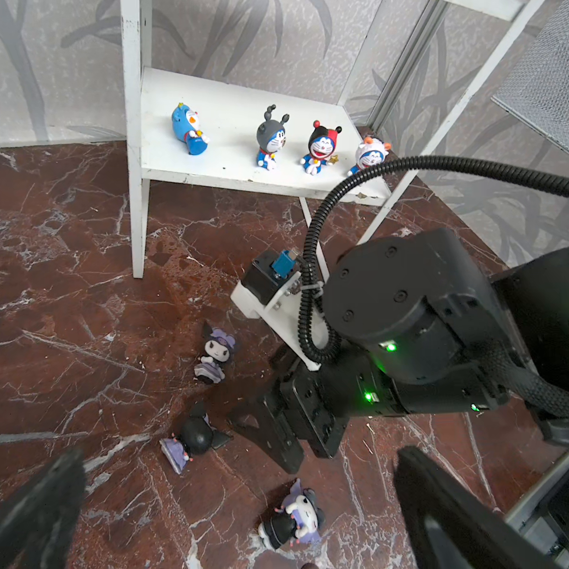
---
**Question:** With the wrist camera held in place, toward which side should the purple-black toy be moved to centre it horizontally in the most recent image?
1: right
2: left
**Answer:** 1

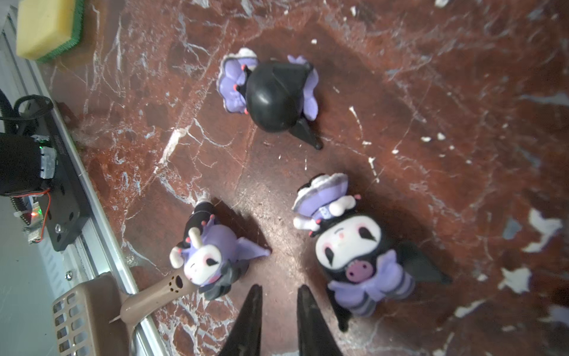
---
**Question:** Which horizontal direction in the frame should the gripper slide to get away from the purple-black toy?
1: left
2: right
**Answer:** 1

